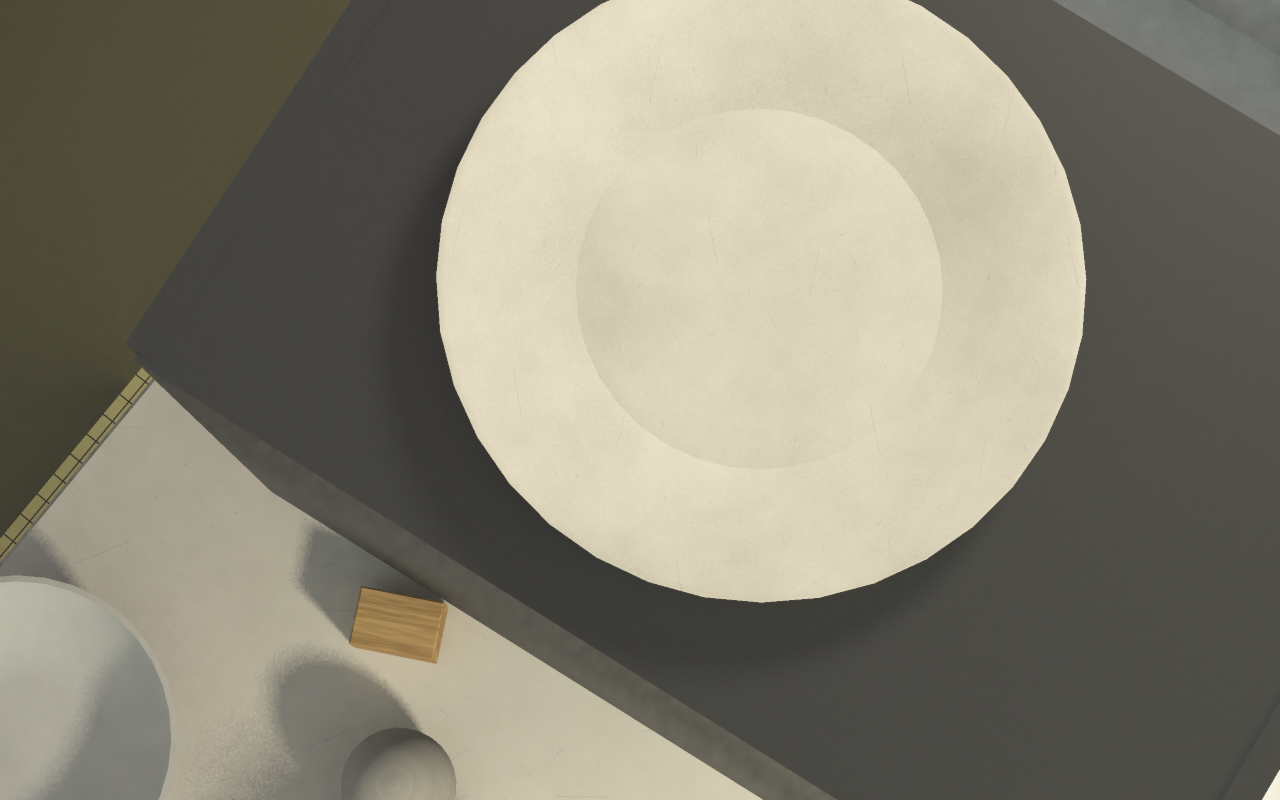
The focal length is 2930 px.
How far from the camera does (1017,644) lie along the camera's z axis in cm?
107.5

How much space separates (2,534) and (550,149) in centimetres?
116.4

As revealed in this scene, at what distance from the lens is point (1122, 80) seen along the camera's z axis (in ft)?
3.630

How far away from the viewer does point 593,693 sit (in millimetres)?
1481

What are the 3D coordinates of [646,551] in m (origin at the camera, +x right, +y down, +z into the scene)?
(0.002, 0.055, 1.060)

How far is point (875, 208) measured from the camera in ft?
3.592

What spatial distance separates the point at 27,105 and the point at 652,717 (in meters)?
0.520

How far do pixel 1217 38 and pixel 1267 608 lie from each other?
0.261 metres

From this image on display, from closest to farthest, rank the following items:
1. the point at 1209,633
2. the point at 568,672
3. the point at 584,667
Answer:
1. the point at 1209,633
2. the point at 584,667
3. the point at 568,672

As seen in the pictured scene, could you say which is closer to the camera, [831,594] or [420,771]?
[831,594]

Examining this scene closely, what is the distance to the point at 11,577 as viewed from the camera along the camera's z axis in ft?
4.752

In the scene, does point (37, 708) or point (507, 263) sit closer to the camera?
point (507, 263)

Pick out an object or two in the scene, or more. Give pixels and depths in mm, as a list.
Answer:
- block (398,624): 1456 mm

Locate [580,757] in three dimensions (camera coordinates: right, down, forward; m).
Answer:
(-0.030, 0.180, 1.477)

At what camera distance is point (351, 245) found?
109.7 cm

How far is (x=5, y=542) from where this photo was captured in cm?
215.4

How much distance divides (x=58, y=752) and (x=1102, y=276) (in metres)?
0.640

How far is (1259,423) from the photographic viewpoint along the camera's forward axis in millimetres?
1087
